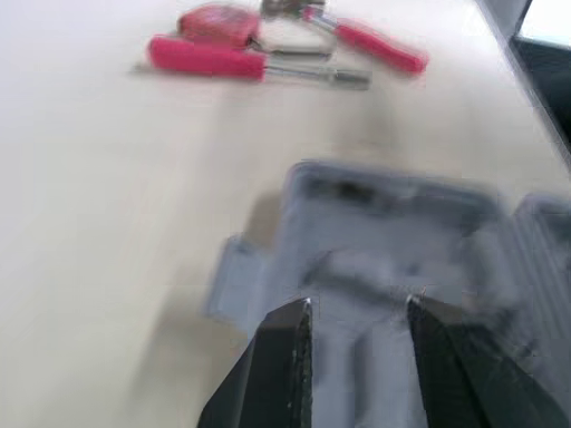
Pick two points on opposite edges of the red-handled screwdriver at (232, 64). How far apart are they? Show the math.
Actual span ≈ 17.1 cm
Edge pixels: (147, 49), (363, 88)
Apparent span = √((363 - 147)² + (88 - 49)²) = 219 px
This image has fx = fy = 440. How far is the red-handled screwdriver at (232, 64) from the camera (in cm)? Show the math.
Depth = focal length · actual span / apparent span = 440 · 17.1 / 219 = 34.4 cm
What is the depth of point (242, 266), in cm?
17.8
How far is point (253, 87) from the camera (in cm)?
33.3
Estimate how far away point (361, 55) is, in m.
0.399
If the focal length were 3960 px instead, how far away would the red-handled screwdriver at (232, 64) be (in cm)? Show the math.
Depth = focal length · actual span / apparent span = 3960 · 17.1 / 219 = 309.2 cm
